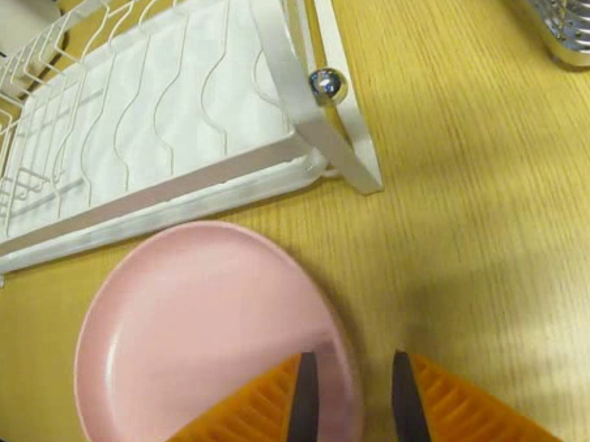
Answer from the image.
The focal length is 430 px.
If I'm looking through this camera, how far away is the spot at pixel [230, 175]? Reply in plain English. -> Relative to the camera, the spot at pixel [230, 175] sits at a depth of 18.8cm.
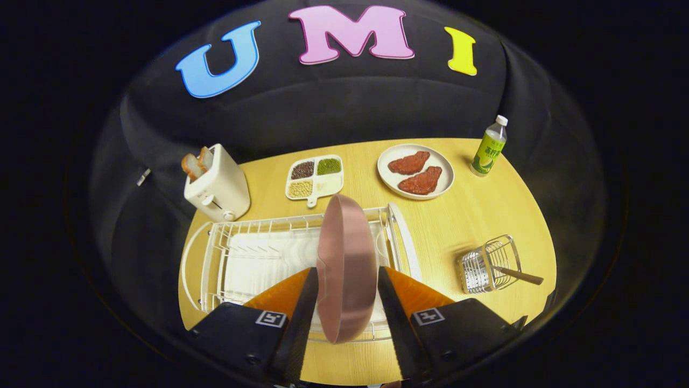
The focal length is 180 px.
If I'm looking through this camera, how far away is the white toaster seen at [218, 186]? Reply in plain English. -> Relative to the camera, the white toaster seen at [218, 186] sits at a depth of 31.2cm.
